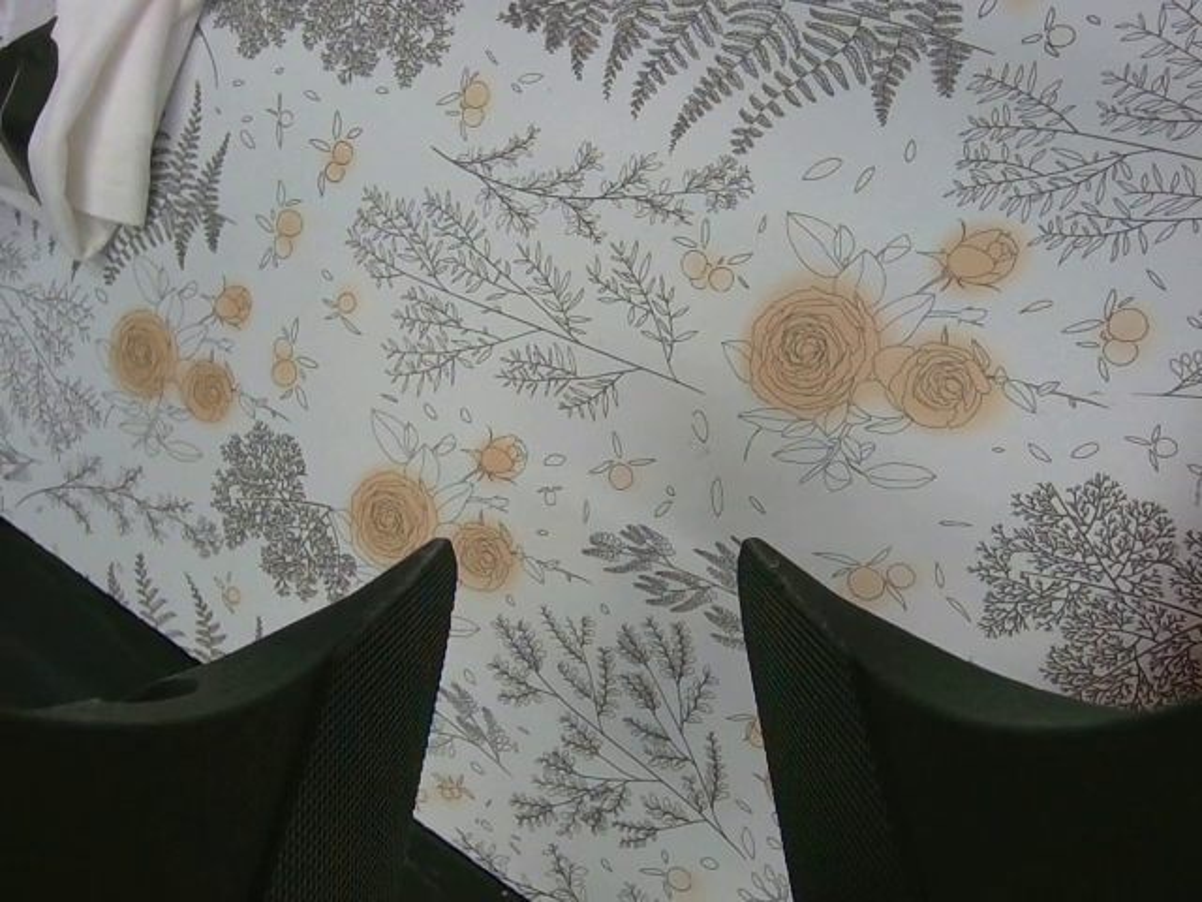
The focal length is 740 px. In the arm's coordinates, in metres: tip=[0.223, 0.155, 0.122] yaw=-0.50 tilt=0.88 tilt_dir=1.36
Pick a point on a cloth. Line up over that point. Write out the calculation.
Cloth: pixel (123, 47)
Where the gripper would land: (703, 502)
Offset right in the picture: about -0.233 m
Offset up in the picture: about 0.178 m
Picture right, in the arm's axes = (cos(yaw), sin(yaw)) = (cos(-0.50), sin(-0.50)) = (0.878, -0.479)
Picture up, in the arm's axes = (-sin(yaw), cos(yaw)) = (0.479, 0.878)
Move = offset right * picture right + offset up * picture up = -0.233 * (0.878, -0.479) + 0.178 * (0.479, 0.878) = (-0.119, 0.268) m
Goal = tip + move = (0.223, 0.155) + (-0.119, 0.268) = (0.104, 0.423) m
Length of the move = sqrt((-0.119)^2 + 0.268^2) = 0.293 m
Lined up to begin with (within 0.02 m)? 0.293 >= 0.02, so no
